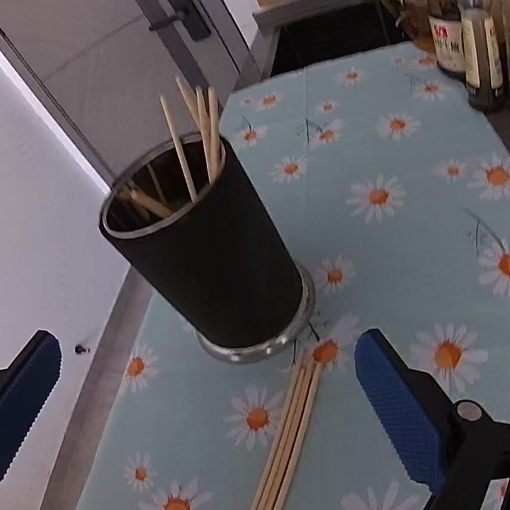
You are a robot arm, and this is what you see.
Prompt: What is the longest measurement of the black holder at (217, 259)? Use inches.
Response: about 7.7 inches

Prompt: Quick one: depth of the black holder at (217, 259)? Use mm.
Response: about 233 millimetres

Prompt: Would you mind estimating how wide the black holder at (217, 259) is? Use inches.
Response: about 3.7 inches

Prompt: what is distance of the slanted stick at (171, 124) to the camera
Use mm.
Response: about 271 millimetres

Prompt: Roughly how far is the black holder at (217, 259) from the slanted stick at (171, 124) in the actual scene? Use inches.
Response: about 4.4 inches

